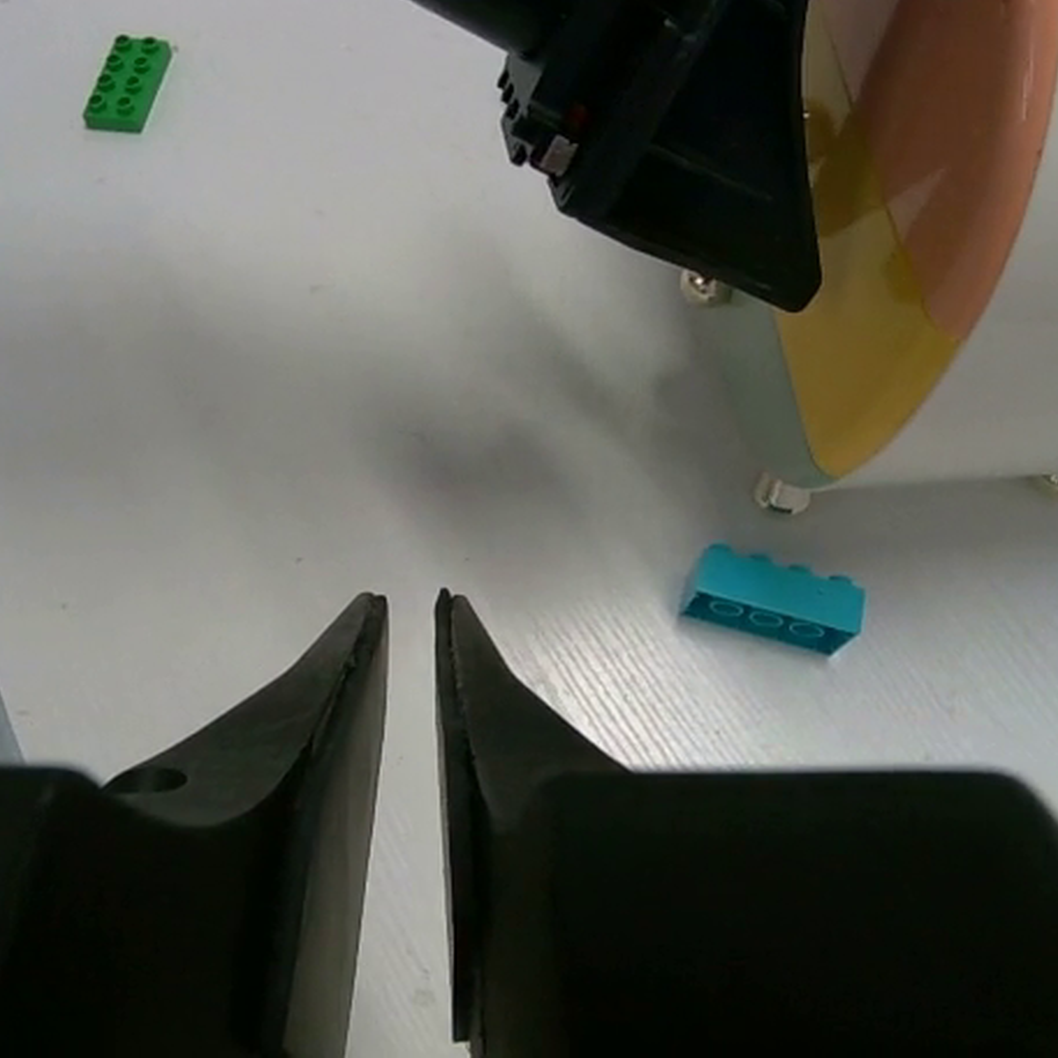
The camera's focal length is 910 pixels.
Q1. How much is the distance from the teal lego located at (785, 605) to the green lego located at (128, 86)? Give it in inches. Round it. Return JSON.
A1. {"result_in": 17}

